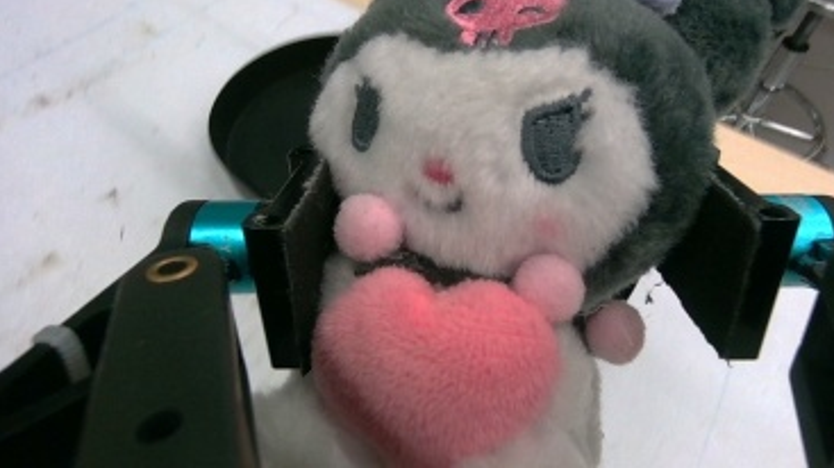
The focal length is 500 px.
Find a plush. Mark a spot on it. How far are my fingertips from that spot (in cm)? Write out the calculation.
Where the fingertips would meet: at (497, 223), depth ~ 11.2 cm
Plush: at (544, 60), depth ~ 7.8 cm
Forward = object depth - fingertip depth = 7.8 - 11.2 = -3.4 cm
Right of the fingertips ~ 0.5 cm
Down from the fingertips ~ -2.8 cm
Distance = sqrt(forward**2 + right**2 + down**2) = sqrt((-3.4)**2 + 0.5**2 + (-2.8)**2) = 4.4 cm
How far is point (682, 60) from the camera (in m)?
0.08
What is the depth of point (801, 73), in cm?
139.6
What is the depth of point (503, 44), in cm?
8.2
